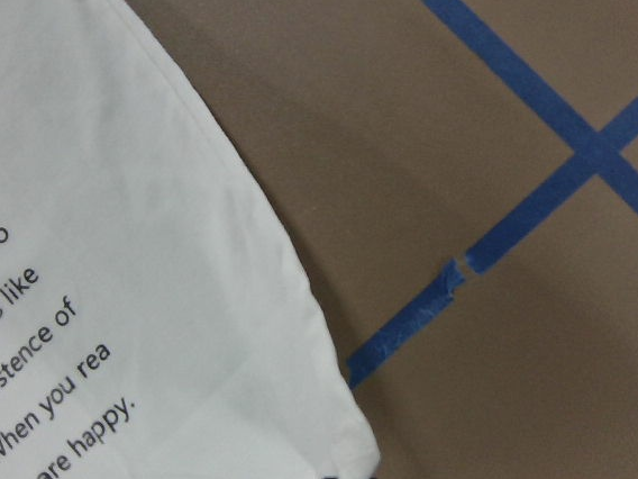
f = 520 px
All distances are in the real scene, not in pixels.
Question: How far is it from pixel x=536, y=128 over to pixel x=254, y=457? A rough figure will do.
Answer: 16 cm

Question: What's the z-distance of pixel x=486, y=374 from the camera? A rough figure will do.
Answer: 19 cm

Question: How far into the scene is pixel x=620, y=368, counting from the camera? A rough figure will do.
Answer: 19 cm

